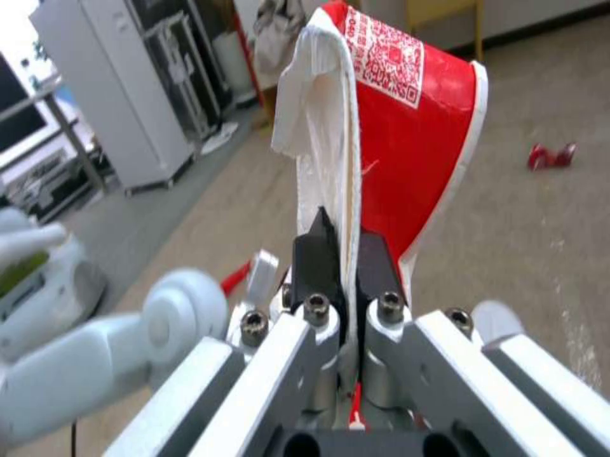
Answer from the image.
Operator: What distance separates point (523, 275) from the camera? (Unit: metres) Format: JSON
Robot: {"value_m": 0.825}
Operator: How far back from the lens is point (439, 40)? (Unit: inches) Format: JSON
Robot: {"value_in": 72.6}
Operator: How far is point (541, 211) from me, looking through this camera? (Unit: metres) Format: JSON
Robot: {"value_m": 0.942}
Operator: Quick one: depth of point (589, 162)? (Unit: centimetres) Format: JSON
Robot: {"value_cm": 99.8}
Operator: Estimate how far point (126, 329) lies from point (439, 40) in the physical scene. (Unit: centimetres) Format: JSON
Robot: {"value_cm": 202.5}
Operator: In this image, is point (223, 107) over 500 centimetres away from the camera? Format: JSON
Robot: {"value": false}
